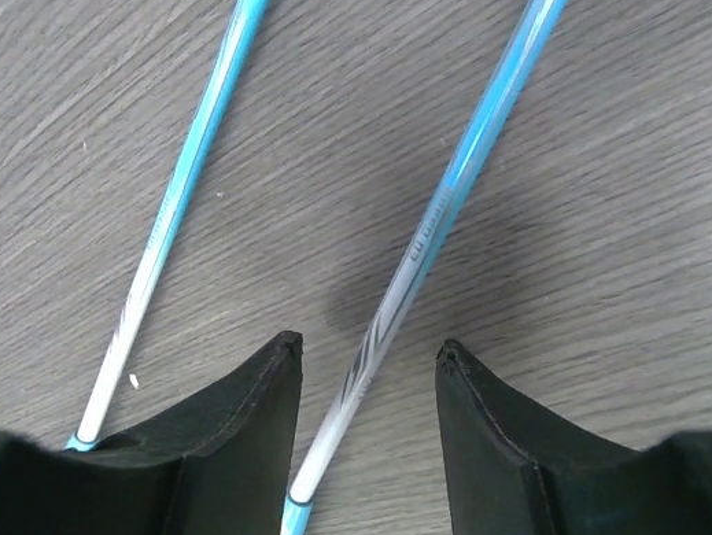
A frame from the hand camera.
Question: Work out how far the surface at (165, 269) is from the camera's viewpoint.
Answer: 18.1 centimeters

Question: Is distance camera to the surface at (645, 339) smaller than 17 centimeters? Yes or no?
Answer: yes

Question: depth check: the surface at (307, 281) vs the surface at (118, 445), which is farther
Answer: the surface at (307, 281)

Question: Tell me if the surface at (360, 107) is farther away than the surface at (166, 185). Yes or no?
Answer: no

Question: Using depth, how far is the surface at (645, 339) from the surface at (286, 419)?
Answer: 9.1 centimeters

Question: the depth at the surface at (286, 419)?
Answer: 13.0 centimeters

